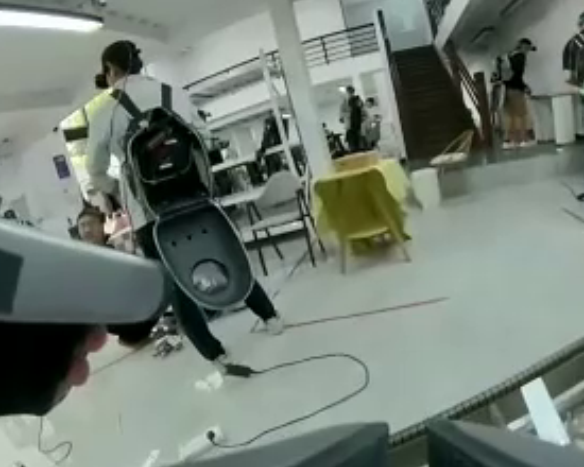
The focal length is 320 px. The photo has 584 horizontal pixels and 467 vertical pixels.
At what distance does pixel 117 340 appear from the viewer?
2520 millimetres

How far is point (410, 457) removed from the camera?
9.90 inches

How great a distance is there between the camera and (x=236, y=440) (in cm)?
116.8

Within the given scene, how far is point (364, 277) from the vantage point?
2120 millimetres

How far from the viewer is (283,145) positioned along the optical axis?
319.6cm

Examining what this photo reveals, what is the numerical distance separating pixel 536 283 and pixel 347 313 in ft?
3.49

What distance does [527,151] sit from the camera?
126.43 inches

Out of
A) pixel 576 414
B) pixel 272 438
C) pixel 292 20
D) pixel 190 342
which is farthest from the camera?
pixel 292 20

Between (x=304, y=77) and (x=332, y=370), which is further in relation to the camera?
(x=304, y=77)

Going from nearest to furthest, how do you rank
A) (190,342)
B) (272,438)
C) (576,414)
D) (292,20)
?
(576,414) → (272,438) → (190,342) → (292,20)

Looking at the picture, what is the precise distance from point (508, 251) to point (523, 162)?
1.93 meters

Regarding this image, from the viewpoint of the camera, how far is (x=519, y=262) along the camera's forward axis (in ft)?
5.11

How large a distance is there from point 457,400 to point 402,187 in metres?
1.41

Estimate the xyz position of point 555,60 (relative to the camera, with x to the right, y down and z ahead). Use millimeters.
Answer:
(3556, -2704, 3342)

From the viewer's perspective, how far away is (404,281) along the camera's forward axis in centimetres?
186.8

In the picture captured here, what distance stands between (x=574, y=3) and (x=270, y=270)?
4850mm

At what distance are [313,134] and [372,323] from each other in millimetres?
2607

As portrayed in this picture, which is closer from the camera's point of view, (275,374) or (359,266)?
(275,374)

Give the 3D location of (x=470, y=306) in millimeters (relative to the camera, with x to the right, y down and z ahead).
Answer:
(853, 359, 1367)

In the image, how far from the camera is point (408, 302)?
1624mm

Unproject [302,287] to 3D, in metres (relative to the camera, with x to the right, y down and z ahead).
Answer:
(0.067, 0.380, 2.291)

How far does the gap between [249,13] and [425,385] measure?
13.576 ft

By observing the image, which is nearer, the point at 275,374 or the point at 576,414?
the point at 576,414
